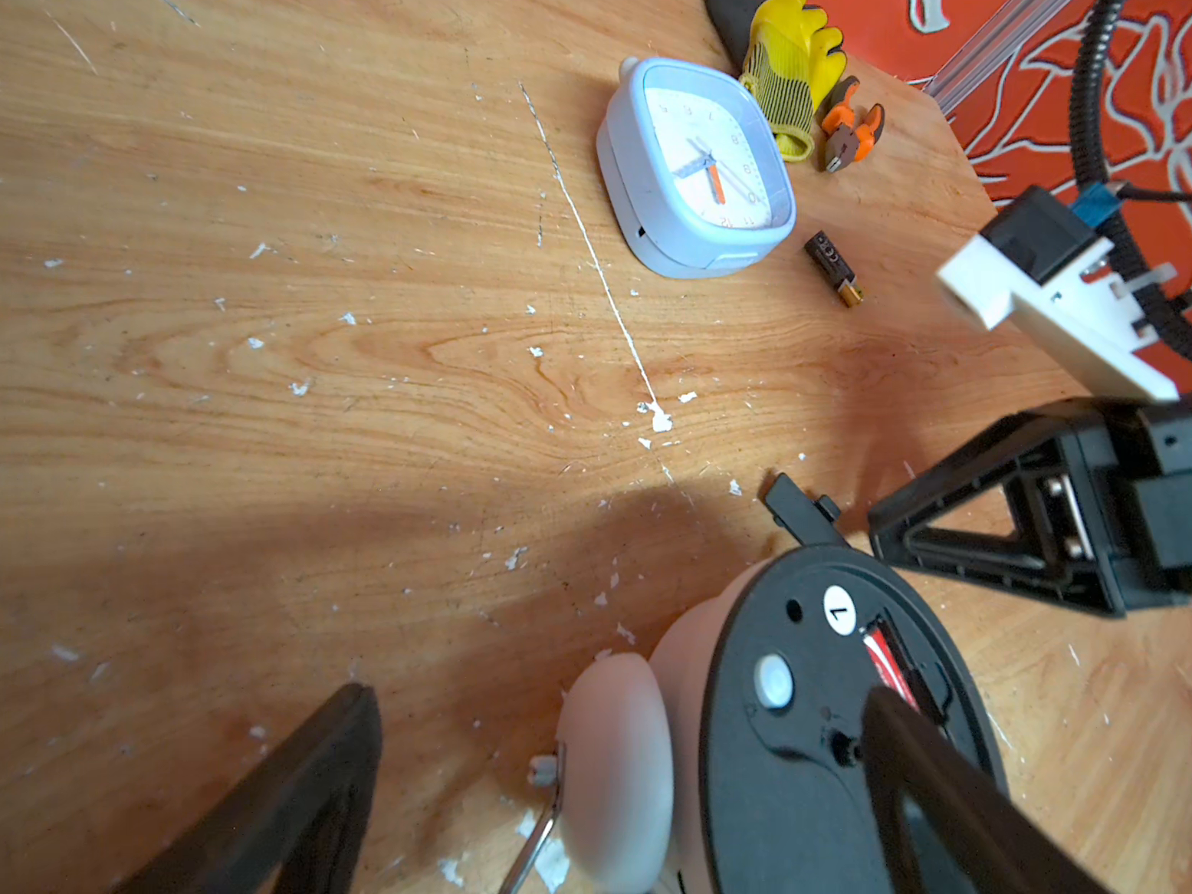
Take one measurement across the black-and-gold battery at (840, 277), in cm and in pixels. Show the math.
Real span ≈ 4.9 cm
Edge pixels: (812, 237), (859, 303)
Apparent span = √((859 - 812)² + (303 - 237)²) = 81 px
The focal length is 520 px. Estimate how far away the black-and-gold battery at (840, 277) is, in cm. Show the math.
Distance from the camera = focal length · real span / apparent span = 520 · 4.9 / 81 = 31.5 cm
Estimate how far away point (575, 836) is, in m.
0.12
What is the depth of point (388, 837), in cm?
12.4
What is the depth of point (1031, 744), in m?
0.26
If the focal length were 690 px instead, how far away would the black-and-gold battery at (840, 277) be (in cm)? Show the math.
Distance from the camera = focal length · real span / apparent span = 690 · 4.9 / 81 = 41.7 cm
